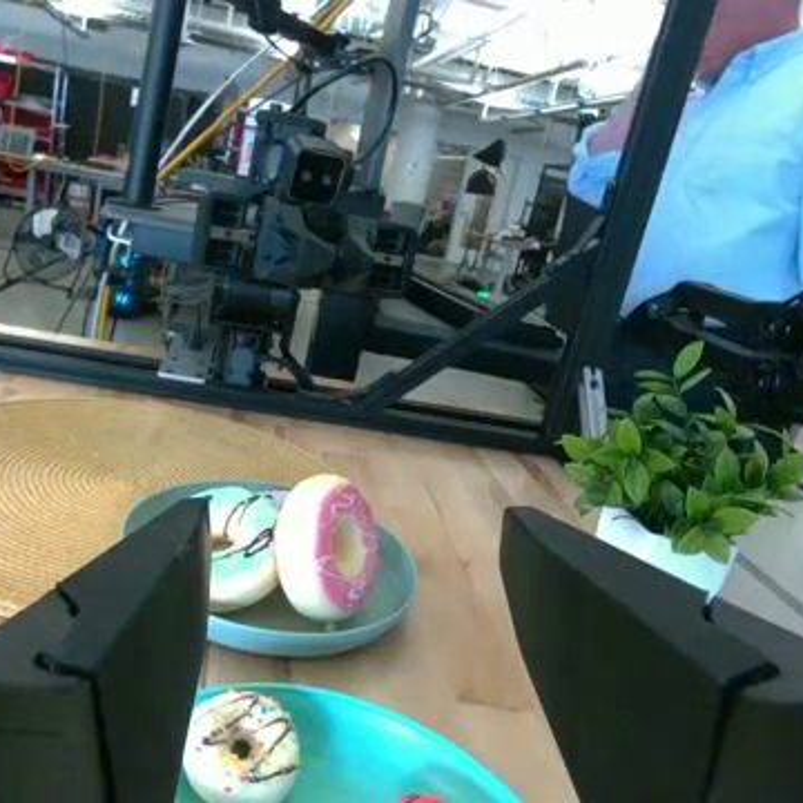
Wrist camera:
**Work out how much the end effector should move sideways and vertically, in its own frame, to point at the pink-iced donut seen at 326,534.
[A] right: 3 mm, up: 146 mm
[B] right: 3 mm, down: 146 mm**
[B] right: 3 mm, down: 146 mm

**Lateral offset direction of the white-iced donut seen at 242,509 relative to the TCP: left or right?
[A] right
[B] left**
[B] left

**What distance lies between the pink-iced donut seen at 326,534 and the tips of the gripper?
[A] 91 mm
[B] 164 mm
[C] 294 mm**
[C] 294 mm

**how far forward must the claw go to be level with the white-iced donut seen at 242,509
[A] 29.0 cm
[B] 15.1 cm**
[A] 29.0 cm

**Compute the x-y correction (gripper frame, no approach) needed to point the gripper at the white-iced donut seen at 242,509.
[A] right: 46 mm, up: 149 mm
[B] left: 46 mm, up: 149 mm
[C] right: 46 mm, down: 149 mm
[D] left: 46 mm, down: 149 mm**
[D] left: 46 mm, down: 149 mm

